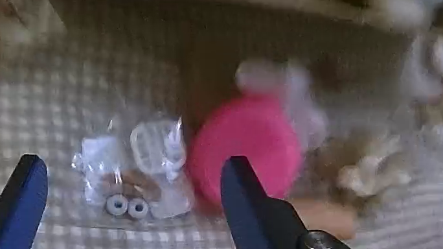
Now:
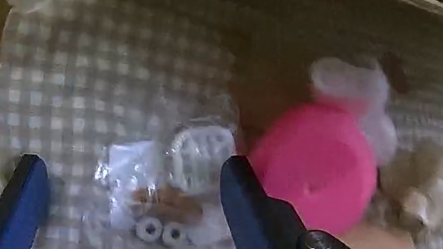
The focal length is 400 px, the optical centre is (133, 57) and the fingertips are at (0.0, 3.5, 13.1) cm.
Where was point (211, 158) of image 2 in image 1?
[162, 146]
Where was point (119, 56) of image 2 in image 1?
[85, 71]
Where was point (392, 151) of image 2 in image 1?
[323, 134]
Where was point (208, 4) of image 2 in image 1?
[155, 27]
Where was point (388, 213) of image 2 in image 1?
[330, 191]
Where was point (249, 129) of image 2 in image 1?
[193, 123]
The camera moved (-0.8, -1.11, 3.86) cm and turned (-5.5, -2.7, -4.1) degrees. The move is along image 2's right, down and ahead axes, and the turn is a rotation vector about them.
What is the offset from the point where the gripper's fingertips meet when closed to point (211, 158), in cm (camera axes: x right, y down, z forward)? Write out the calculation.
Same point in image 1: (162, 146)
Lens distortion: small
With the camera's turn undone = (162, 146) rotated by (5.5, 2.7, 4.1) degrees = (175, 109)
Disparity in y = 109 - 158 = -49 px
Pixels from centre = 109 - 57 = 52 px
Depth = (focal length * move down - pixels from centre * move ahead) / disparity = (400 * (-1.11) - 52 * 3.86) / (-49) = (-444 - 200.72) / (-49) = -644.72 / (-49) = 13.2 cm
Right of the camera ≈ 2.7 cm
Down from the camera ≈ 3.5 cm
From the fingertips = (right, down, depth) - fingertips = (2.7, 3.5, 13.2) - (0.0, 3.5, 13.1) = (2.7, 0.0, 0.1) cm
Would closing now pinch that exact spot? maybe
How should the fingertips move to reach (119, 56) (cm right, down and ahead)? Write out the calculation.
Same point in image 1: (85, 71)
Lens distortion: small
With the camera's turn undone = (85, 71) rotated by (5.5, 2.7, 4.1) degrees = (104, 30)
Disparity in y = 30 - 56 = -26 px
Pixels from centre = 30 - 57 = -27 px
Depth = (focal length * move down - pixels from centre * move ahead) / disparity = (400 * (-1.11) - (-27) * 3.86) / (-26) = (-444 - (-104.22)) / (-26) = -339.78 / (-26) = 13.1 cm
Right of the camera = (x - centre x) * depth / focal length = (119 - 133) * 13.1 / 400 = -0.5 cm
Down from the camera = (y - centre y) * depth / focal length = (56 - 57) * 13.1 / 400 = 0.0 cm
From the fingertips = (right, down, depth) - fingertips = (-0.5, 0.0, 13.1) - (0.0, 3.5, 13.1) = (-0.5, -3.5, 0.0) cm
Would closing now pinch that exact spot? no
